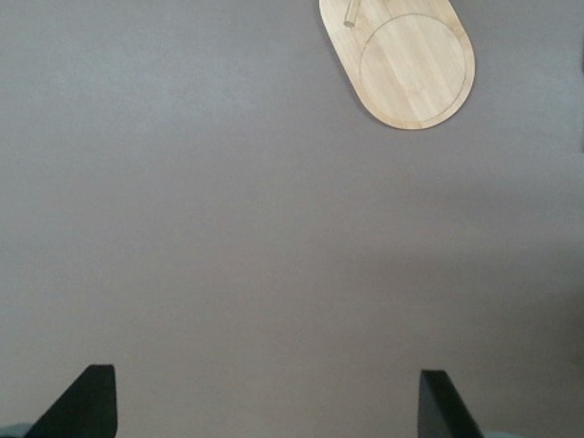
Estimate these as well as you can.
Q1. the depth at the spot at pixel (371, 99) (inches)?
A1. Approximately 23.0 in.

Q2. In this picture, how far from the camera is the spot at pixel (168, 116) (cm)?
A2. Approximately 60.7 cm.

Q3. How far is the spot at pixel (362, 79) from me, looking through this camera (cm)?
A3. Approximately 58.0 cm.

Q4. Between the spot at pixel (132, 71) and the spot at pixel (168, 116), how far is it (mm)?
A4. Approximately 67 mm.

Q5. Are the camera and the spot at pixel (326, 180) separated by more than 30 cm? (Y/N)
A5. Y.

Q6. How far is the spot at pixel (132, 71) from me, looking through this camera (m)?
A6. Approximately 0.600 m.

